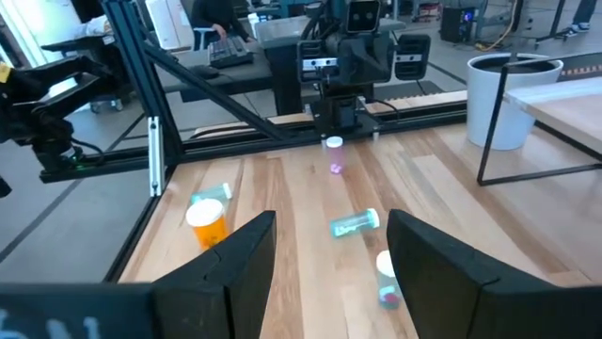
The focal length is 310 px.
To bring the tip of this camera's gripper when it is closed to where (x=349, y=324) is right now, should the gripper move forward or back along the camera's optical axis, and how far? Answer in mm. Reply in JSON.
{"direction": "forward", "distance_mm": 197}

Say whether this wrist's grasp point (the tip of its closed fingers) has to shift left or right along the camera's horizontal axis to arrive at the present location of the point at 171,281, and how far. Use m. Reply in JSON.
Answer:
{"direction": "left", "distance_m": 0.036}

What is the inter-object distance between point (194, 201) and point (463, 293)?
0.486m

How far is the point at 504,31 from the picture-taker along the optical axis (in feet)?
14.102

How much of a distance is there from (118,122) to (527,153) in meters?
3.783

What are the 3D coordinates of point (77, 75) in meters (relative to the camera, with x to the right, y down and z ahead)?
(-0.557, -0.234, 0.734)

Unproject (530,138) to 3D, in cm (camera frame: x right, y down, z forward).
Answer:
(41.9, -6.0, 55.9)

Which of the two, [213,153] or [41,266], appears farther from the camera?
[41,266]

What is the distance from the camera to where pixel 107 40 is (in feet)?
11.040

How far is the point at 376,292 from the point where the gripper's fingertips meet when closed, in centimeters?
26.1

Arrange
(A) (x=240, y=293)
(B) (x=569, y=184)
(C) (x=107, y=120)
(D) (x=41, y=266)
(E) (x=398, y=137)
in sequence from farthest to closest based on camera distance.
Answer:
(C) (x=107, y=120), (D) (x=41, y=266), (E) (x=398, y=137), (B) (x=569, y=184), (A) (x=240, y=293)

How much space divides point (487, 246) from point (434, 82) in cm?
332.3

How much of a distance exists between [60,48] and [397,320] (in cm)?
427.6

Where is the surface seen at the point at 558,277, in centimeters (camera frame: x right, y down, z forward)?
(27.2, 11.4, 32.2)

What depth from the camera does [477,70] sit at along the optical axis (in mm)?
493

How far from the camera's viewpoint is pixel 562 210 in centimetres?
40.1

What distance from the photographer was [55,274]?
5.063 ft

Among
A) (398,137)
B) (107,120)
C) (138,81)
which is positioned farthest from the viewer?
(107,120)

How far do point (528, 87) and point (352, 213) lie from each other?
280 mm

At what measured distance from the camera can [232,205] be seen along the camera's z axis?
0.497 m

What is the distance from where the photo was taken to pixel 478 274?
61mm

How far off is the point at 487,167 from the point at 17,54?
15.818 feet

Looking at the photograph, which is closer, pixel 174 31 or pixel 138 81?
pixel 138 81

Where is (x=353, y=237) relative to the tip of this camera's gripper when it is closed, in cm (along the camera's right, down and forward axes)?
(5.4, 7.0, 29.6)

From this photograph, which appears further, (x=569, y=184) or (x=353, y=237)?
(x=569, y=184)

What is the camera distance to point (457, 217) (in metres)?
0.415

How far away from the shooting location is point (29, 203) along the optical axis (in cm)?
216.6
